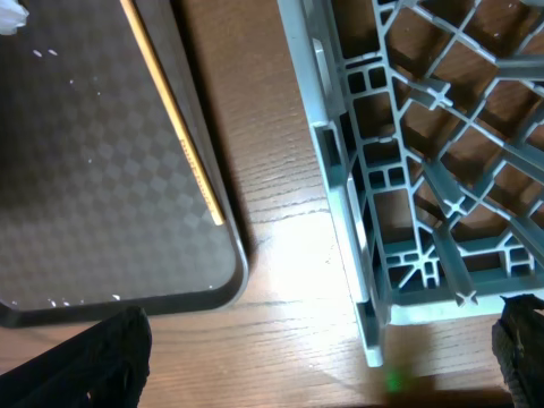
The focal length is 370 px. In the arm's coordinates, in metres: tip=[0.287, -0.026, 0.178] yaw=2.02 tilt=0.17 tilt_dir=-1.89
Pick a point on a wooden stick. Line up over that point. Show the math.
Wooden stick: at (218, 219)
Going straight down, the gripper lands at: (339, 218)
Offset right in the picture: about -0.102 m
Offset up in the picture: about -0.042 m
Picture right, in the arm's axes = (cos(yaw), sin(yaw)) = (cos(2.02), sin(2.02)) = (-0.434, 0.901)
Picture up, in the arm's axes = (-sin(yaw), cos(yaw)) = (-0.901, -0.434)
Move = offset right * picture right + offset up * picture up = -0.102 * (-0.434, 0.901) + (-0.042) * (-0.901, -0.434) = (0.082, -0.074) m
New position = tip + move = (0.287, -0.026) + (0.082, -0.074) = (0.369, -0.100) m
Distance to move = sqrt(0.082^2 + (-0.074)^2) = 0.110 m
Lined up before moving (within 0.02 m)? 0.110 >= 0.02, so no
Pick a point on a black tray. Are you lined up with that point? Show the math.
Black tray: at (91, 238)
Going straight down, the gripper lands at: (339, 218)
Offset right in the picture: about -0.225 m
Offset up in the picture: about -0.069 m
Picture right, in the arm's axes = (cos(yaw), sin(yaw)) = (cos(2.02), sin(2.02)) = (-0.434, 0.901)
Picture up, in the arm's axes = (-sin(yaw), cos(yaw)) = (-0.901, -0.434)
Move = offset right * picture right + offset up * picture up = -0.225 * (-0.434, 0.901) + (-0.069) * (-0.901, -0.434) = (0.160, -0.173) m
New position = tip + move = (0.287, -0.026) + (0.160, -0.173) = (0.447, -0.199) m
Distance to move = sqrt(0.160^2 + (-0.173)^2) = 0.236 m
Lined up (within 0.02 m)? 0.236 >= 0.02, so no
